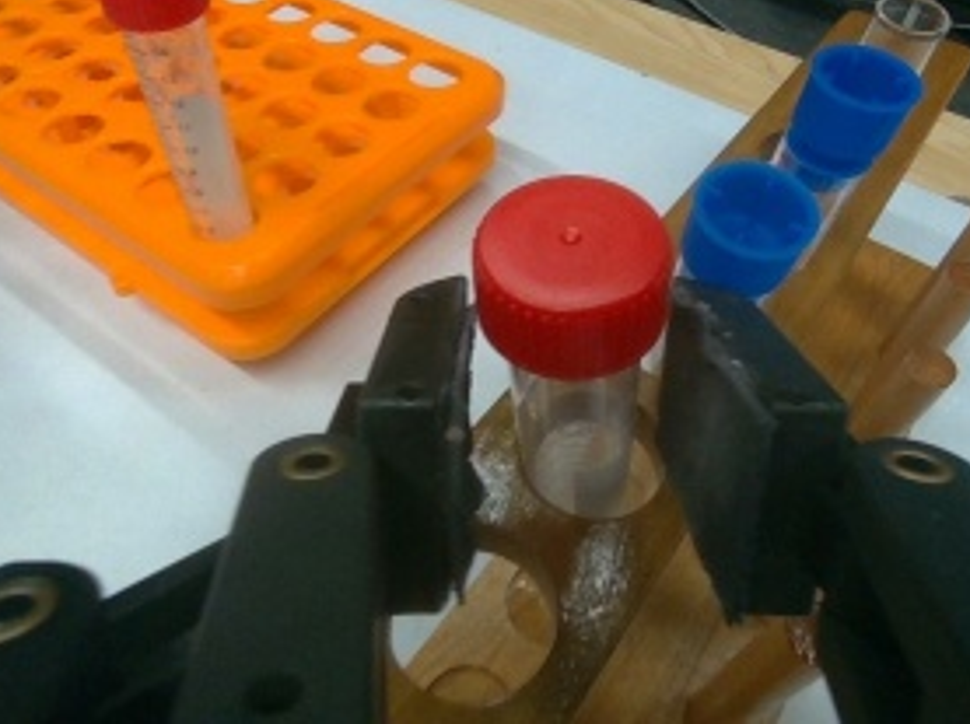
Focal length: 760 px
Q1. Give your best guess for how wide the red cap at pixel (x=572, y=250) is. [mm] A rough figure will do. Return JSON.
A1. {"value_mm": 17}

Q2. what depth is the red cap at pixel (x=572, y=250) at
[mm] A rough figure will do. Return JSON.
A2. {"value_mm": 66}

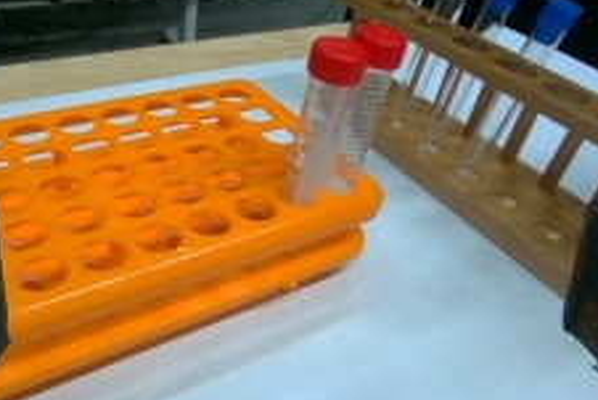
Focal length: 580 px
Q3. what depth is the orange rack at pixel (x=154, y=234) at
[mm] A rough figure will do. Return JSON.
A3. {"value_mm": 224}

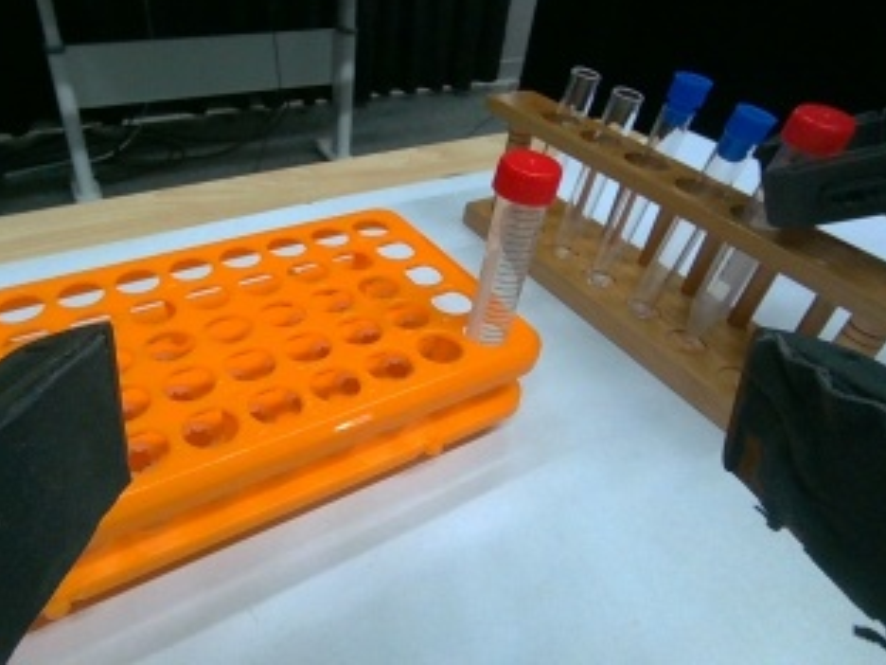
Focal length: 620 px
Q4. what depth is the orange rack at pixel (x=310, y=379) at
[mm] A rough figure will do. Return JSON.
A4. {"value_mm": 217}

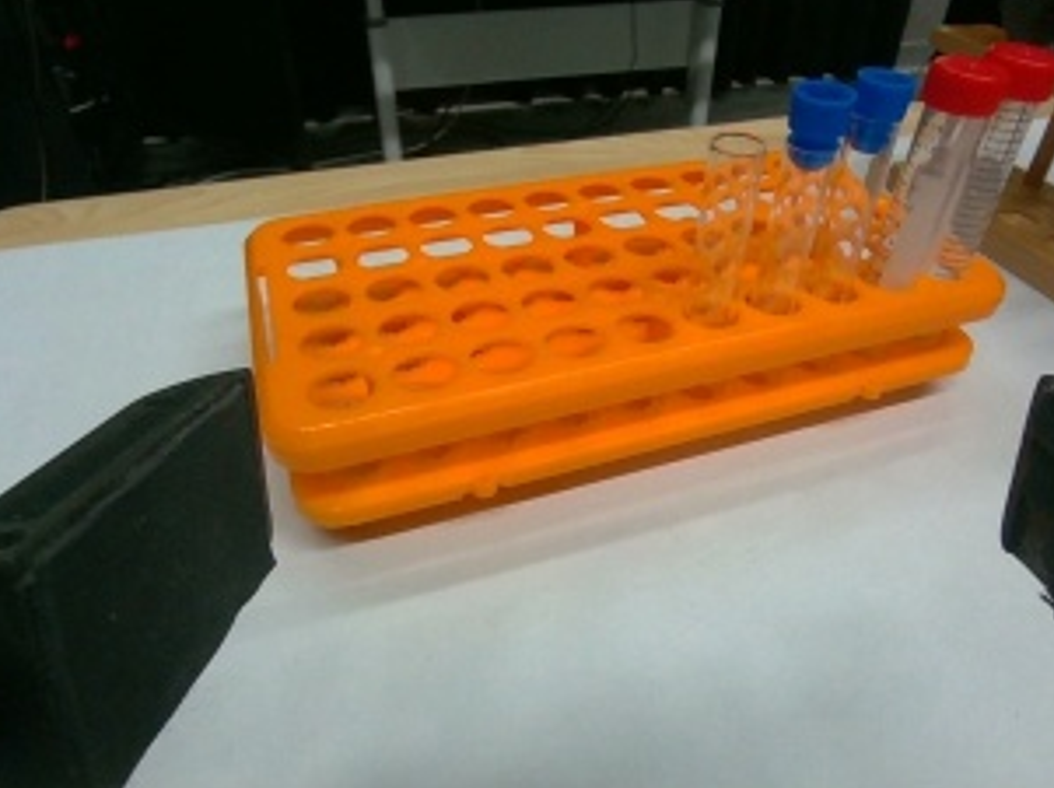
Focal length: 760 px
Q5. what depth is the red cap at pixel (x=964, y=92) at
[mm] A rough figure will do. Return JSON.
A5. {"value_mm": 204}

